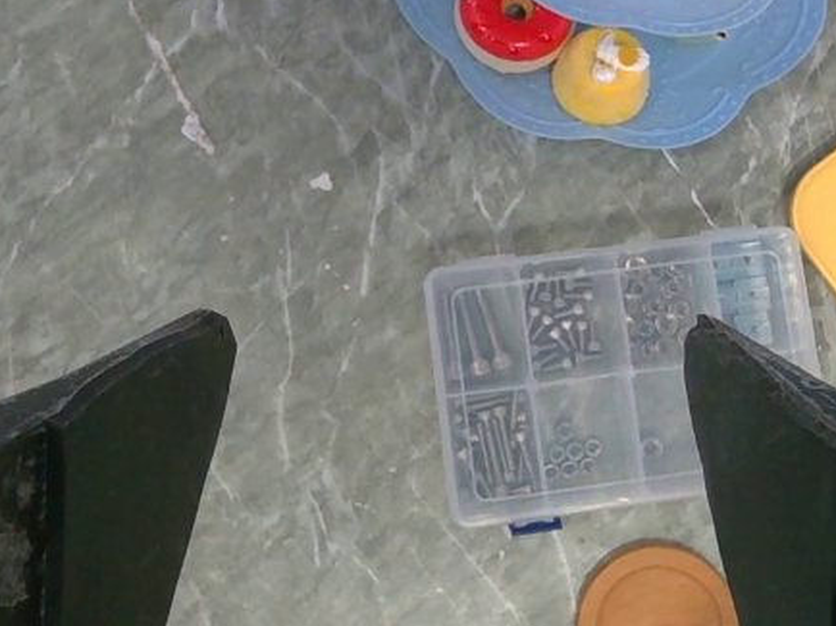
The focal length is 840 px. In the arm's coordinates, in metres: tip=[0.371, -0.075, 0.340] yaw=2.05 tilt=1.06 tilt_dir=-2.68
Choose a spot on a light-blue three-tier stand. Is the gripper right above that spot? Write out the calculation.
Light-blue three-tier stand: pixel (723, 95)
Going straight down, the gripper lands at: (454, 356)
Gap right in the picture ≈ 0.152 m
Gap up in the picture ≈ 0.152 m
Picture right, in the arm's axes = (cos(yaw), sin(yaw)) = (cos(2.05), sin(2.05)) = (-0.461, 0.887)
Picture up, in the arm's axes = (-sin(yaw), cos(yaw)) = (-0.887, -0.461)
Move = gap right × picture right + gap up × picture up = 0.152 × (-0.461, 0.887) + 0.152 × (-0.887, -0.461) = (-0.205, 0.065) m
Goal = tip + move = (0.371, -0.075) + (-0.205, 0.065) = (0.166, -0.010) m
Distance to move = √((-0.205)² + 0.065²) = 0.215 m
Lined up (within 0.02 m)? 0.215 ≥ 0.02, so no
